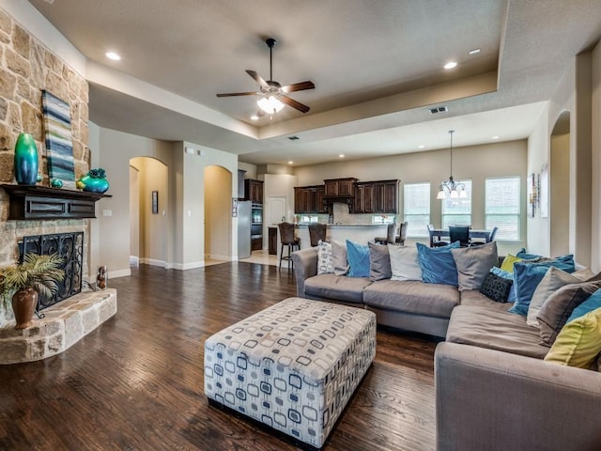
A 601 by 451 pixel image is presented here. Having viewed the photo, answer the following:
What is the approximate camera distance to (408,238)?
27.1 feet

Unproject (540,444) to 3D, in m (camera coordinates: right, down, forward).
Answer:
(0.93, 0.85, 1.10)

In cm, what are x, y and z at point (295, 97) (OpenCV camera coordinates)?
(-8, -203, 447)

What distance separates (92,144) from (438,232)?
23.3 feet

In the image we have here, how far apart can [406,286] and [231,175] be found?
5663 mm

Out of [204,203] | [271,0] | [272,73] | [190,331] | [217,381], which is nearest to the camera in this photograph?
[217,381]

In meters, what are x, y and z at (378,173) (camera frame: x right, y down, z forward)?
(2.44, -1.62, 8.80)

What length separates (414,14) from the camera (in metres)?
2.64

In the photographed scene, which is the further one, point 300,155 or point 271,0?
point 300,155

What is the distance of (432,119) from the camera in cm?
479

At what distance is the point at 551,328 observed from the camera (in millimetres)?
1585

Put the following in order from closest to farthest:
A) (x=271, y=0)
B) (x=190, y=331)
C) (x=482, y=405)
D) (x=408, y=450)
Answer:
1. (x=482, y=405)
2. (x=408, y=450)
3. (x=271, y=0)
4. (x=190, y=331)

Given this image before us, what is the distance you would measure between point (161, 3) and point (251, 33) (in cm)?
83

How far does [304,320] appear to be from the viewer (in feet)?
6.65

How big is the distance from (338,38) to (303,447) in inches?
139

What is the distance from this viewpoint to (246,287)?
4.71 m

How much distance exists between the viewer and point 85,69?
11.4 ft

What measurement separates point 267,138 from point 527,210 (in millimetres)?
6108

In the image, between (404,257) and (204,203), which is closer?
(404,257)

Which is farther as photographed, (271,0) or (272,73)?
(272,73)

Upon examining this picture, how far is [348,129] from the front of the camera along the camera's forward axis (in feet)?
17.3

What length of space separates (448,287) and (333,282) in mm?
1183

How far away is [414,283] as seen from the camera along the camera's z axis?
9.92 feet
